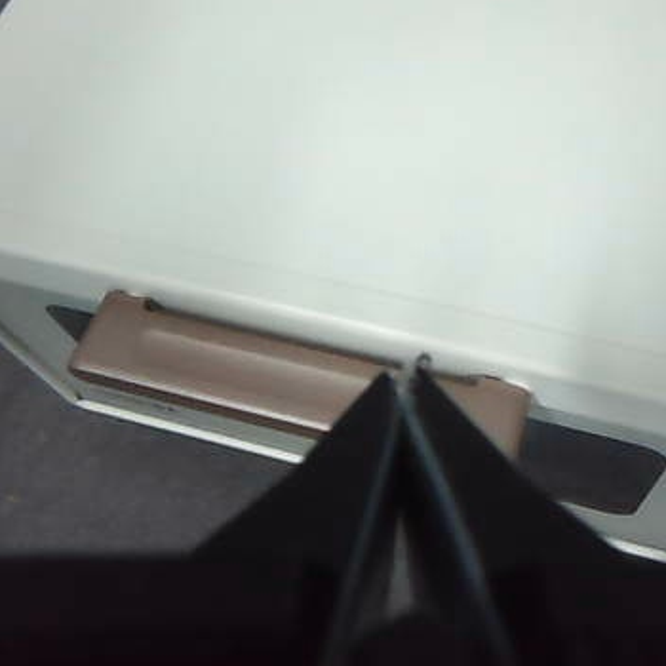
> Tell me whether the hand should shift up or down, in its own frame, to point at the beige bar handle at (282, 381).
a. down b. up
a.
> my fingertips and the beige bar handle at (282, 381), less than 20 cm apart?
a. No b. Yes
b.
